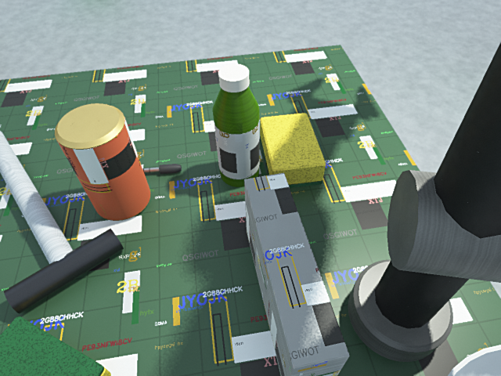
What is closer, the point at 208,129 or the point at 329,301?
the point at 329,301

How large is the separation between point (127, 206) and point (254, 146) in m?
0.157

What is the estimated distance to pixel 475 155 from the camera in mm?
181

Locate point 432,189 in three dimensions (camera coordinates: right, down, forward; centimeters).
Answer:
(10.6, 0.1, 21.7)

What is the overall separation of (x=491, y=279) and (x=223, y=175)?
0.302 meters

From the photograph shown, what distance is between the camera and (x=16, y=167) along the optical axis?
0.457 meters

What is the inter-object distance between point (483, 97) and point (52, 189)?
46.2 centimetres

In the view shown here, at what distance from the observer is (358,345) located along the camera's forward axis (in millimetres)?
336

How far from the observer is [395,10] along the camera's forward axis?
259.1cm

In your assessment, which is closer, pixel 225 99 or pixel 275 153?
pixel 225 99

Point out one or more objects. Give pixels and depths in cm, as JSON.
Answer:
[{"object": "sponge", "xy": [292, 150], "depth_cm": 44.9}, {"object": "box", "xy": [291, 283], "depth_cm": 28.1}]

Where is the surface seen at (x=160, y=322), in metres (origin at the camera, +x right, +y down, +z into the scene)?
(-0.086, 0.128, 0.353)

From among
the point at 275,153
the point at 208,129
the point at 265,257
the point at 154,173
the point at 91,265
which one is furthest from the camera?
the point at 208,129

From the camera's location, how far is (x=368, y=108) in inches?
21.91

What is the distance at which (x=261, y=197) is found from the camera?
0.336 meters

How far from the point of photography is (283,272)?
0.287 meters

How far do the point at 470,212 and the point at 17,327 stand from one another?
0.365 metres

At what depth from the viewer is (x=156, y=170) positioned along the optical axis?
0.471 m
